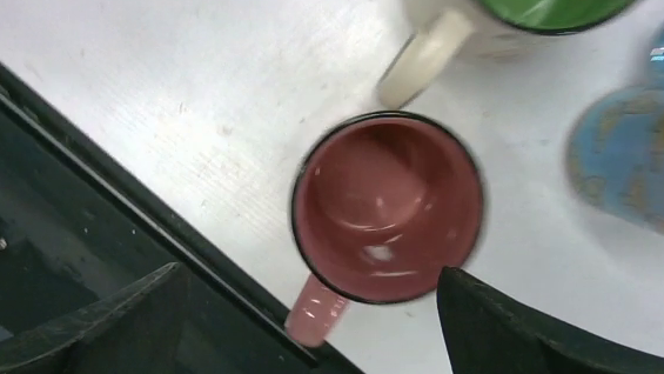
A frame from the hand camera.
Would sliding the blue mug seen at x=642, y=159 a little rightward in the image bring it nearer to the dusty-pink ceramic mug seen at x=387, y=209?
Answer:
no
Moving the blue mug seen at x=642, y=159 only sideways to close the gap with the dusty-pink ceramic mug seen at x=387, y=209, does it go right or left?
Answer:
left
